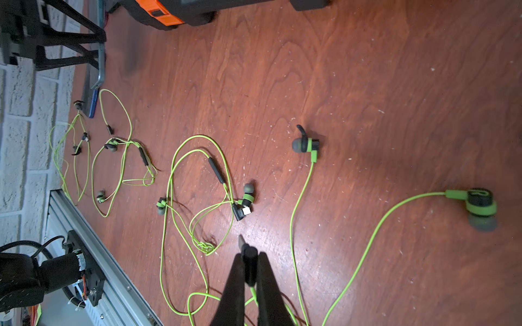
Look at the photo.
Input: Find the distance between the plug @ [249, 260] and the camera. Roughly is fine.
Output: Depth: 0.08 m.
